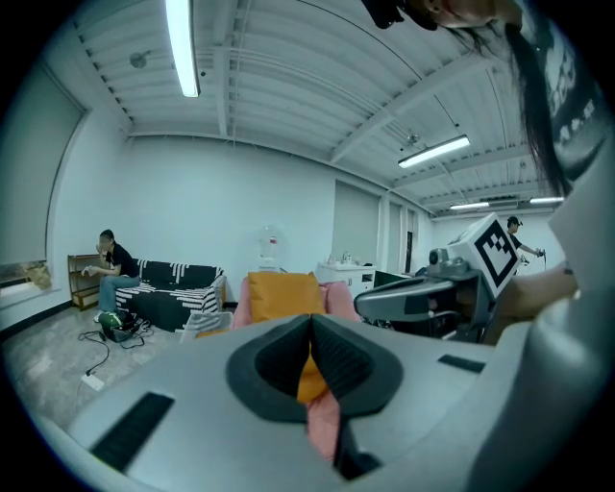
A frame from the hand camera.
[request] I want to know how far the orange pillow @ 283,294 is from the camera. Report lengths in m.
[reply] Around 0.66 m.
[request] I want to know how far the surface at 206,281 is from the camera. Report lengths in m.
[reply] Around 1.79 m.
[request] I want to know how far the surface at 225,233 is from the camera. Report lengths in m.
[reply] Around 1.98 m.
[request] I want to know how far the surface at 294,301 is from the camera. Report lengths in m.
[reply] Around 0.66 m.
[request] I want to know how far the surface at 393,153 is from the camera. Report lengths in m.
[reply] Around 2.11 m.
[request] I want to know how far the surface at 232,123 is from the camera. Report lengths in m.
[reply] Around 1.66 m.
[request] What depth would a depth sensor at the camera report for the surface at 278,200 (m)?
[reply] 2.29 m from the camera.
